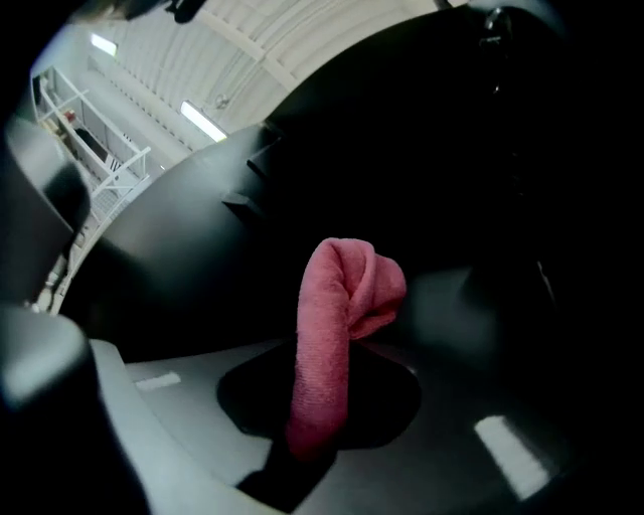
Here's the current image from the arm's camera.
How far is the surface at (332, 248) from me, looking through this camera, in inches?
roughly 3.7in

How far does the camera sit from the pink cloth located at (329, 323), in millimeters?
roughly 72mm

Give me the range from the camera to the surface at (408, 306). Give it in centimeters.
roughly 20.8cm

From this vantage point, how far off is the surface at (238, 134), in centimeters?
roughly 14.2cm

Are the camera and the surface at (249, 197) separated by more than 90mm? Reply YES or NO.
YES

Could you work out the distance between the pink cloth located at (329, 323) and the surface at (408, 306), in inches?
roughly 7.5in

